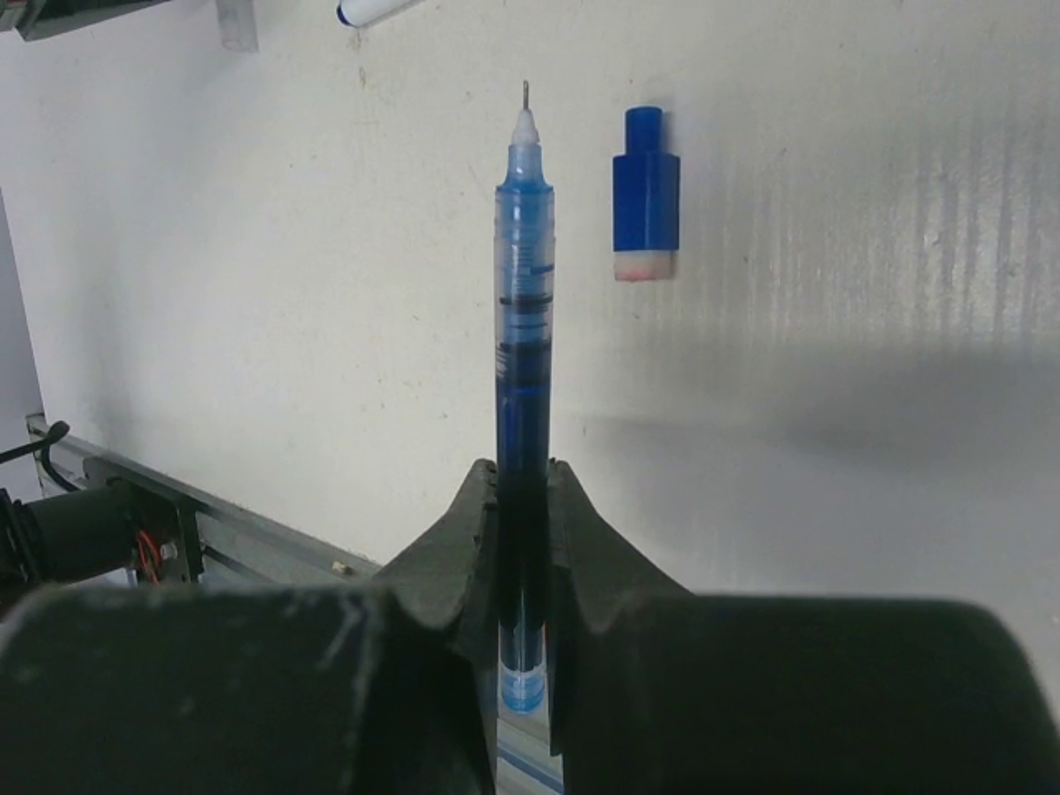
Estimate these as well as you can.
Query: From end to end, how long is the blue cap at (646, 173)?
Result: It measures roughly 3.3 centimeters.
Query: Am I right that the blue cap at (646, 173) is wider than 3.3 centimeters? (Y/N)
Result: N
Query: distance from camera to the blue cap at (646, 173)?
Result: Looks like 15.1 centimeters.
